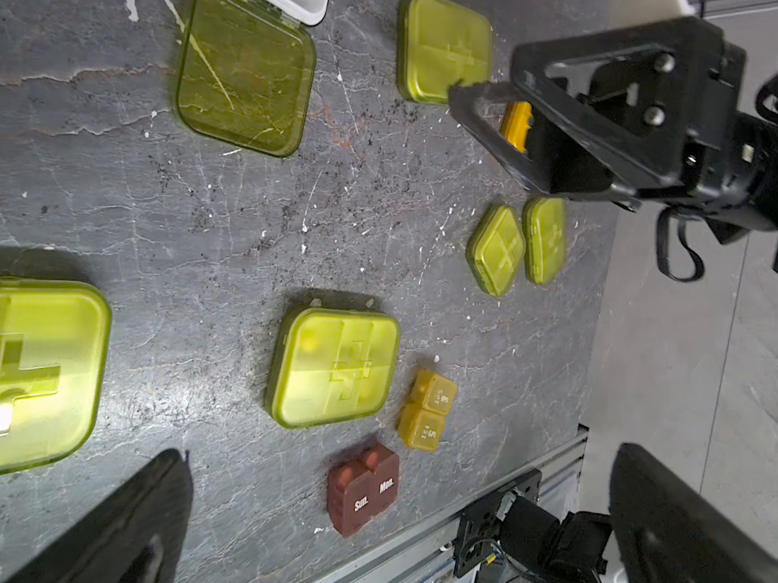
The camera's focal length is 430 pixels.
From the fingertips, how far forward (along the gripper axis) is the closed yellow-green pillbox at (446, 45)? 27.7 centimeters
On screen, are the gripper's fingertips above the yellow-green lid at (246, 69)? no
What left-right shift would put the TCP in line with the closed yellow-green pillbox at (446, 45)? right: 3.4 centimeters
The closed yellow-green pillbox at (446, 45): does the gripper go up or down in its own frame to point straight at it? up
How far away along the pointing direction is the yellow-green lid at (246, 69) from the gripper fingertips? 17.3 centimeters
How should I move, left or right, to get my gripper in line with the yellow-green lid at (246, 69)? left
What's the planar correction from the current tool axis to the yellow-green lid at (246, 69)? left: 8.0 centimeters; up: 5.9 centimeters
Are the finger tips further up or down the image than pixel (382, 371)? down
